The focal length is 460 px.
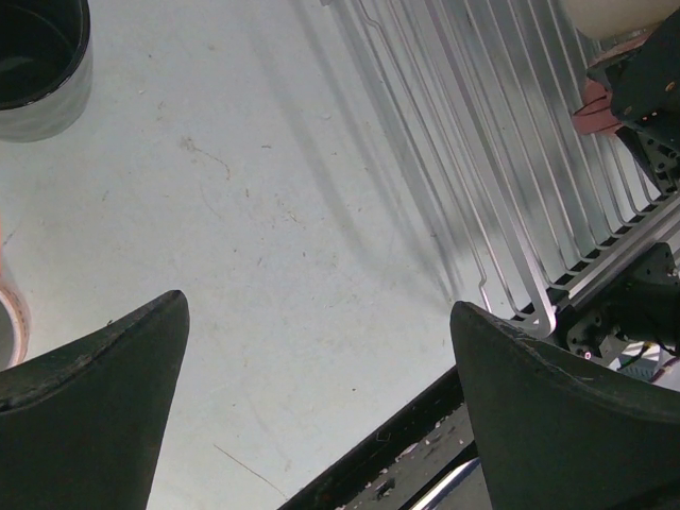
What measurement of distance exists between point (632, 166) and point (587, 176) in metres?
0.079

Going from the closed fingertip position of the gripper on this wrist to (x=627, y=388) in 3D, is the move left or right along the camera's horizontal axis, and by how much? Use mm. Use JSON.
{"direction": "right", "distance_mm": 57}

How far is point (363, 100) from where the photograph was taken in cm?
36.9

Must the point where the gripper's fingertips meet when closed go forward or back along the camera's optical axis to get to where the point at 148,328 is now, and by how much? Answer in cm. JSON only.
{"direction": "back", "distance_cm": 3.5}

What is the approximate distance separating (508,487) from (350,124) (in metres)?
0.304

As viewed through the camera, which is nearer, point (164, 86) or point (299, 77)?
point (164, 86)

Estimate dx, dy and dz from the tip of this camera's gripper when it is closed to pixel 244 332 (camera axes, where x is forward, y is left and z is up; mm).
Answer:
(178, 61, -37)

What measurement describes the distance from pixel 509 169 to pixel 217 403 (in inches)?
13.16

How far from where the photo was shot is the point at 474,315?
0.423ft

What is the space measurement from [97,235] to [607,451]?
29.2 centimetres

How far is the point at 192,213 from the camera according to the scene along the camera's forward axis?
30.9cm

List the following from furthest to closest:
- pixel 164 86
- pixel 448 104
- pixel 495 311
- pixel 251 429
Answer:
pixel 495 311, pixel 448 104, pixel 251 429, pixel 164 86

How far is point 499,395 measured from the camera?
0.360ft

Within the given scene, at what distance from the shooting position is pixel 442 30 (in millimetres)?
403

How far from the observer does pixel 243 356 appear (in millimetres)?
327

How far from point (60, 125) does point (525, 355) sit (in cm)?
26.6

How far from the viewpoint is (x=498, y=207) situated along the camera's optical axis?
1.426 feet

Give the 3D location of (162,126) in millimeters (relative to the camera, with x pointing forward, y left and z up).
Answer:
(300, 119, 85)

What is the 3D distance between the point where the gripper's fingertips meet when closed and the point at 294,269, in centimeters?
19.7

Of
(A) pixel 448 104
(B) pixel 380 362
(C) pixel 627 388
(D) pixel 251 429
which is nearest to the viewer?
(C) pixel 627 388

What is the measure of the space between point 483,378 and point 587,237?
0.436m

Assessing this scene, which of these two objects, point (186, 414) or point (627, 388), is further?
point (186, 414)

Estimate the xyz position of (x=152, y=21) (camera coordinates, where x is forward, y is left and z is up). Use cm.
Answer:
(29.6, 12.4, 15.4)

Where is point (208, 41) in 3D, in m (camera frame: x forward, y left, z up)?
(0.312, 0.091, 0.148)

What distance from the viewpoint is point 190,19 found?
1.006ft

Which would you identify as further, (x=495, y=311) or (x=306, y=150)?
(x=495, y=311)

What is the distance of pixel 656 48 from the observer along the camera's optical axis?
209mm
